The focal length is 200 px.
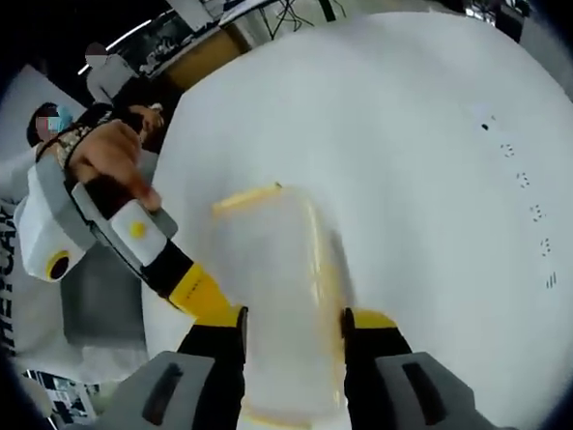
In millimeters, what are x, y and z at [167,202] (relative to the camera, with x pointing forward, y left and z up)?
(324, 214, 24)

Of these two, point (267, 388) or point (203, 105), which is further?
point (203, 105)

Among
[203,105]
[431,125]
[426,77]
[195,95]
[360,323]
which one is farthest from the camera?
[195,95]

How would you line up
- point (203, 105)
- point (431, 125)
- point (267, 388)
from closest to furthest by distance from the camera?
point (267, 388) → point (431, 125) → point (203, 105)

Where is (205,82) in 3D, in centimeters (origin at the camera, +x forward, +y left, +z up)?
(47.2, 23.8, 38.8)

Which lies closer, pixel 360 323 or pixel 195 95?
pixel 360 323

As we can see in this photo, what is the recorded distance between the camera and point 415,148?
0.598ft

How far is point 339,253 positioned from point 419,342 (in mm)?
116

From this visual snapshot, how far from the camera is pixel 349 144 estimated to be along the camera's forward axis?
0.708 feet

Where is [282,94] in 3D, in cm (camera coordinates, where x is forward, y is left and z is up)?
(29.6, 0.7, 20.0)

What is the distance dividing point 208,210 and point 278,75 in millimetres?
281

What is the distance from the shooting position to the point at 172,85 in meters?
1.37

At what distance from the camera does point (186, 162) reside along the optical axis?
1.110 ft

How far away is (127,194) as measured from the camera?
10.2cm

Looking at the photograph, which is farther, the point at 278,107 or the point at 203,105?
the point at 203,105

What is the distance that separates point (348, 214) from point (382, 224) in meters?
0.04

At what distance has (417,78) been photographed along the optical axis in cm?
20.7

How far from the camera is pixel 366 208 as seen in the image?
18.6 cm

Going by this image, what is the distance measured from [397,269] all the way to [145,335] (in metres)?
0.40

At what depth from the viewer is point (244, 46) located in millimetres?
1397

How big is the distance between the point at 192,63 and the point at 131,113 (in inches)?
40.02

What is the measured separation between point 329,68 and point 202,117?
277mm

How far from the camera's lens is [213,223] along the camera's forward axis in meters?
0.26
